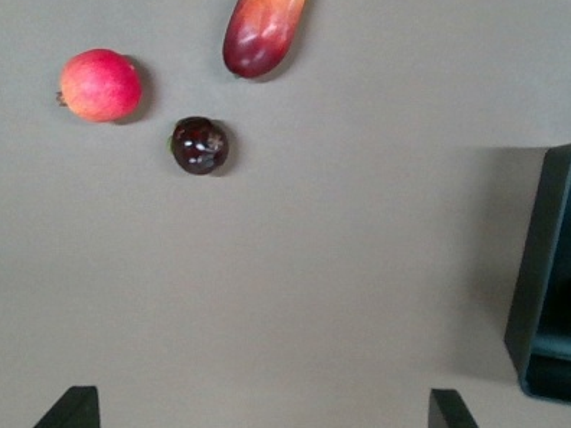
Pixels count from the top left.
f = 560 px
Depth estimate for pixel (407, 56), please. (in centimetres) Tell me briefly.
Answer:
Pixel (407, 56) sits 57.8 cm from the camera.
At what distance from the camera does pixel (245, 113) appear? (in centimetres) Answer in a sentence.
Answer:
In this image, the depth of pixel (245, 113) is roughly 61.0 cm.
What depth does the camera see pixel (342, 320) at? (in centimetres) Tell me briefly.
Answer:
The depth at pixel (342, 320) is 62.7 cm.
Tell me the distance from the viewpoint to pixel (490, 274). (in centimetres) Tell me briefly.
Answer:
The photo places pixel (490, 274) at a depth of 59.7 cm.
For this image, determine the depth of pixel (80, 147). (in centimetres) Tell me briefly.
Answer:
The distance between the lens and pixel (80, 147) is 64.1 cm.
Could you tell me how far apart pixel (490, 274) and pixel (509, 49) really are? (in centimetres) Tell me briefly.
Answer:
The distance from pixel (490, 274) to pixel (509, 49) is 23.7 cm.
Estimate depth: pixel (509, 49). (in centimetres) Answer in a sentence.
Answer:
As far as I can tell, pixel (509, 49) is 56.3 cm from the camera.
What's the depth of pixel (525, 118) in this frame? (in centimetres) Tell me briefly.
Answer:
The depth of pixel (525, 118) is 57.0 cm.
